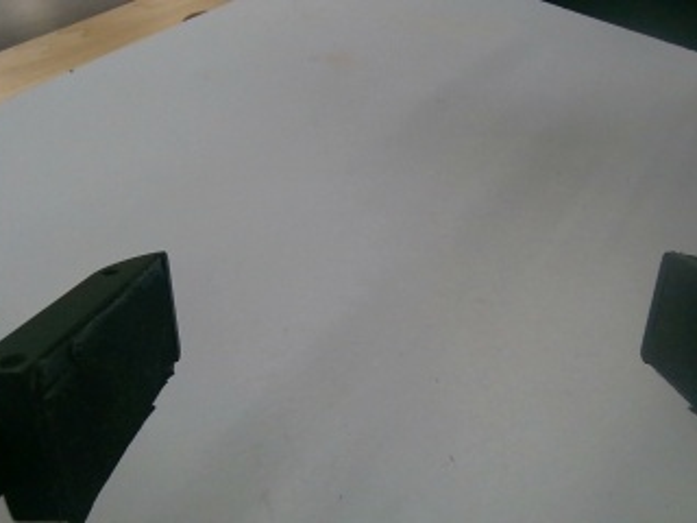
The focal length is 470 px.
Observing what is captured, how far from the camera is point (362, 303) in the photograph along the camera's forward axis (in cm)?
24.7

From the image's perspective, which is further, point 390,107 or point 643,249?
point 390,107

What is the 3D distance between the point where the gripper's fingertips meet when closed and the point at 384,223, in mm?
174

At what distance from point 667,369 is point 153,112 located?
0.34 meters

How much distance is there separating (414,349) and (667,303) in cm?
15.4

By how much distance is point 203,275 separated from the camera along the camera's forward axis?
0.825 ft

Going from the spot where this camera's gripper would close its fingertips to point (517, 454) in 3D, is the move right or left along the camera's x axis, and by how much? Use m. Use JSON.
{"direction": "right", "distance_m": 0.061}

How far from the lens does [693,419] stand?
217 millimetres

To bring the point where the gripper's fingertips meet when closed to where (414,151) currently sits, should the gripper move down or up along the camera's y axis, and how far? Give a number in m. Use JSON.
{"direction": "up", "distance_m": 0.078}

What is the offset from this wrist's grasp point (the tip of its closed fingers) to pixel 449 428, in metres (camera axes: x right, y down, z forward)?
(0.032, 0.072, 0.097)

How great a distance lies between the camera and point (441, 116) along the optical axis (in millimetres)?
353

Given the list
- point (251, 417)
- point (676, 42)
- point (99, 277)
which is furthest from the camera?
point (676, 42)

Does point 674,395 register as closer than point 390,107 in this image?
Yes

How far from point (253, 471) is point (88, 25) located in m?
0.45

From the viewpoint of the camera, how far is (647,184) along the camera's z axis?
12.55 inches

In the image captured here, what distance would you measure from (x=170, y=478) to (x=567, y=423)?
173mm

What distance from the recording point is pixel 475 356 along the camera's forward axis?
0.23 metres

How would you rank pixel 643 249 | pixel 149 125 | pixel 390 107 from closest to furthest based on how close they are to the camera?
pixel 643 249 → pixel 149 125 → pixel 390 107

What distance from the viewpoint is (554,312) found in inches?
9.83

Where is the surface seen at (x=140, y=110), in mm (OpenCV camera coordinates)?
(-147, -107, 336)

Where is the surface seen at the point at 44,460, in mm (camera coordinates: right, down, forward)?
(-38, 25, 60)

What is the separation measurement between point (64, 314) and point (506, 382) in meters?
0.20

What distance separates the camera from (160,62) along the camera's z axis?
1.227 ft

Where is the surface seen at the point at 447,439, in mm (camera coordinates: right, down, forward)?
(43, 78, 205)

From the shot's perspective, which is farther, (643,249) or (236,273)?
(643,249)

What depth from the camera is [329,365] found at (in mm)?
224

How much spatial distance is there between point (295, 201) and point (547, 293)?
0.510 feet
